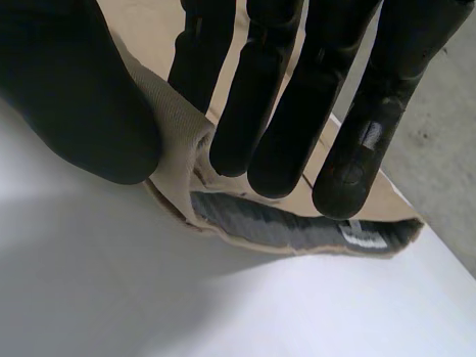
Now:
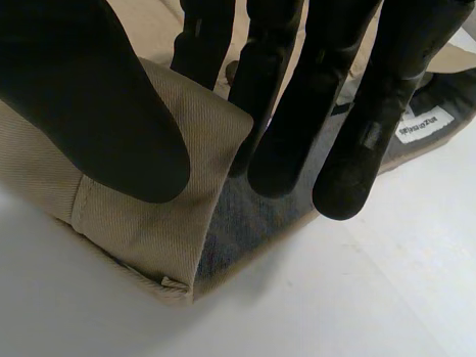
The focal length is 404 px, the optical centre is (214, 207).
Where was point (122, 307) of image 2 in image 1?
out of view
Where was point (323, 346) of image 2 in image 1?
out of view
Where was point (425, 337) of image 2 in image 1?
out of view
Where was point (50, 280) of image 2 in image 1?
out of view
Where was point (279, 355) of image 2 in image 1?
out of view
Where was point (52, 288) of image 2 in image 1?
out of view
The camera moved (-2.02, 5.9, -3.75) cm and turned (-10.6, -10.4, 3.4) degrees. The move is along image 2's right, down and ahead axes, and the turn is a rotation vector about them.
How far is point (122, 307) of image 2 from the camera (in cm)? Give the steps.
In image 1: out of view, so can't triangulate
Depth ≈ 13.1 cm
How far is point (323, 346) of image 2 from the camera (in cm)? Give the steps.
In image 1: out of view, so can't triangulate
Depth ≈ 15.7 cm
